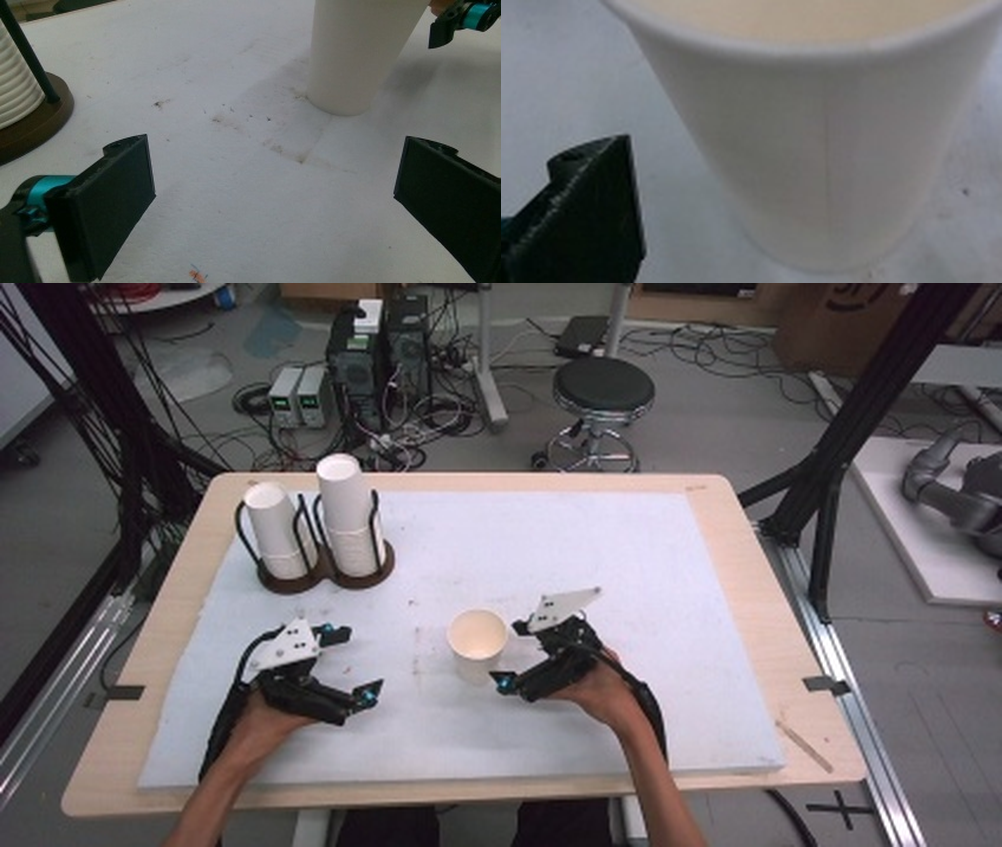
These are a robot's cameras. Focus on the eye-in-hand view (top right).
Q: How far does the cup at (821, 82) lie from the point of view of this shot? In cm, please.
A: 6.8
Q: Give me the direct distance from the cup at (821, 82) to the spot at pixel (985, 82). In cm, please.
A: 12.5
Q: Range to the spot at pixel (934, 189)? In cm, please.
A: 15.2
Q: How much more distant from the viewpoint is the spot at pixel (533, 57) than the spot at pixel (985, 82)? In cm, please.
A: 3.4
